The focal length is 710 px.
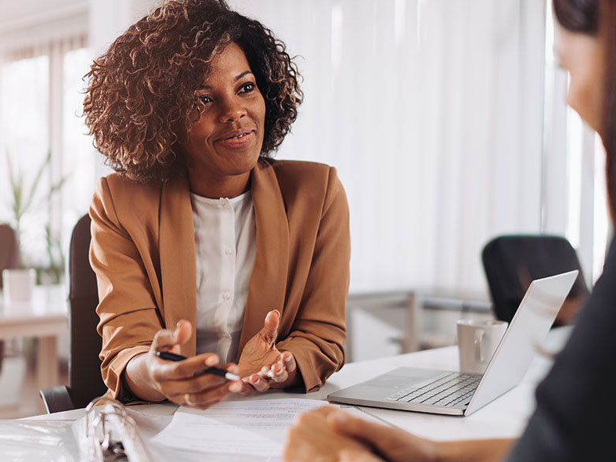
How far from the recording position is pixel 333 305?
4.56ft

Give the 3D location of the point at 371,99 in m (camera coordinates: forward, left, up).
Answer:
(3.58, -0.32, 0.67)

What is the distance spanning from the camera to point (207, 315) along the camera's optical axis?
54.7 inches

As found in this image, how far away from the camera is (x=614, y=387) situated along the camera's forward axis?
0.43 m

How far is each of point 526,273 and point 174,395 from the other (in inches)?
52.5

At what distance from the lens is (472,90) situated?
10.4 feet

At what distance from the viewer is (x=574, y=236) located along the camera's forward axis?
9.52ft

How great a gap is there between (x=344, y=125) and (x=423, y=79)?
54 cm

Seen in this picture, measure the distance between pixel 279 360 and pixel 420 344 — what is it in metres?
2.30

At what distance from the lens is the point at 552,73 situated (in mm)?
2975

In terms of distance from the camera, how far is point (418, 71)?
3.38 metres

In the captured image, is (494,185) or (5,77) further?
(5,77)

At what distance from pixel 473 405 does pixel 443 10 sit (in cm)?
257

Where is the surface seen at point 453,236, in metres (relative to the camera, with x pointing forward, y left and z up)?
(3.28, -0.68, -0.02)

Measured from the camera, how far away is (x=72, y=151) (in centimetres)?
510

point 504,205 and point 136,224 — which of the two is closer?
point 136,224

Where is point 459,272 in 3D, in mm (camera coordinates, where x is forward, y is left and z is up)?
(3255, -706, -194)

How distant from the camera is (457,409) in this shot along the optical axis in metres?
1.07

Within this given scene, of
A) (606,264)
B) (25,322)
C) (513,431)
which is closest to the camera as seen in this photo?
(606,264)

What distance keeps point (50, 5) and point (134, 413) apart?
490 centimetres

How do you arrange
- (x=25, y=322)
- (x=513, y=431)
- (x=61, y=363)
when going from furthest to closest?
(x=61, y=363) > (x=25, y=322) > (x=513, y=431)

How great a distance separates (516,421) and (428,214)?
7.76ft

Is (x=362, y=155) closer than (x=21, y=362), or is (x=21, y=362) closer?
(x=362, y=155)
